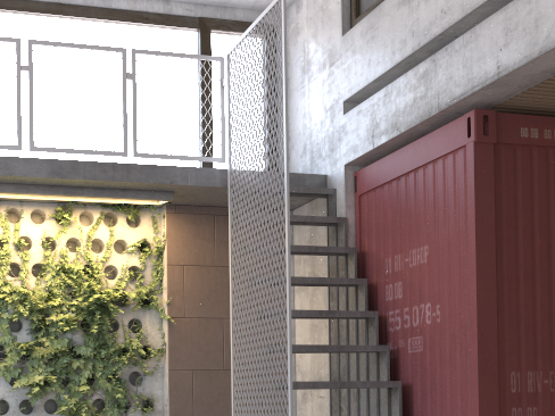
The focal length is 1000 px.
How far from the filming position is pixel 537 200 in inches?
293

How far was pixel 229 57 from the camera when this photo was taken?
9056mm

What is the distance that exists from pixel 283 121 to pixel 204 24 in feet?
9.63

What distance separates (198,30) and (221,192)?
1952 mm

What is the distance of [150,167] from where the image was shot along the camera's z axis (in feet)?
28.8

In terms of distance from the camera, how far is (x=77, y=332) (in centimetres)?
924

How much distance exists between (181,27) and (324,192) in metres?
2.39

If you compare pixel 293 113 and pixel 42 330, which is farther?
pixel 293 113

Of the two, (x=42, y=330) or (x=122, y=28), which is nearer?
(x=42, y=330)

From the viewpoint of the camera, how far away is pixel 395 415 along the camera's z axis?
785cm

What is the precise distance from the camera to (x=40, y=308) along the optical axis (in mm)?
9102

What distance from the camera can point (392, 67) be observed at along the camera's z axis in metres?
8.35

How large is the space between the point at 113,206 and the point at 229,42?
209 cm

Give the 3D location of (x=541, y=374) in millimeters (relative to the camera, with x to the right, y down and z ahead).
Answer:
(1891, 1191, 7208)

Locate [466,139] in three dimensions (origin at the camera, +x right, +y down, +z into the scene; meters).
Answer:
(1.33, -0.46, 7.39)

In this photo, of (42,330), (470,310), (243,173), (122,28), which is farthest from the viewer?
(122,28)

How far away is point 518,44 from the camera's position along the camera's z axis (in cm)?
674

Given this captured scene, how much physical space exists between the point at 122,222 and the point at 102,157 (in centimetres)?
64

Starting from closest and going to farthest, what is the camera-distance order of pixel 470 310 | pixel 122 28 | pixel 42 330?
pixel 470 310
pixel 42 330
pixel 122 28

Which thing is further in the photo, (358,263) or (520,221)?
(358,263)

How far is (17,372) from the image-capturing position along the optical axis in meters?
8.90

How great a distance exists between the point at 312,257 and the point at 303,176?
0.80 meters

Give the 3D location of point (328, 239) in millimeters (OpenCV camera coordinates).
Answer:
(458, 291, 9257)
